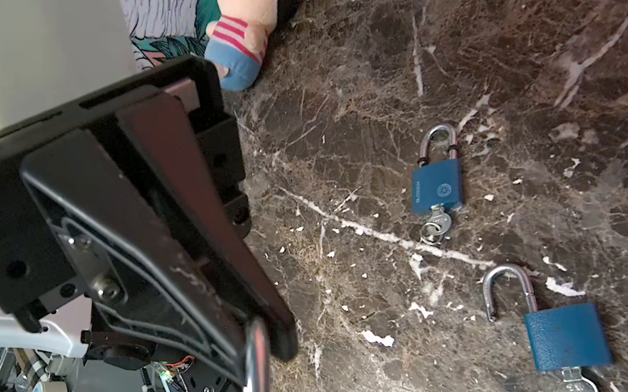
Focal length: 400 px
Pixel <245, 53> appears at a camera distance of 21.4 in.
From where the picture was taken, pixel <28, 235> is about 4.5 in away.
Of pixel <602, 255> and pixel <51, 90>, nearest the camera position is pixel <51, 90>.
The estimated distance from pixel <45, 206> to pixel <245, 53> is 18.6 in.
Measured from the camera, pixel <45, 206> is 4.1 in away.
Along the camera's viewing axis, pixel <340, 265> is 15.7 in out.
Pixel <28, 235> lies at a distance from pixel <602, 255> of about 12.3 in.
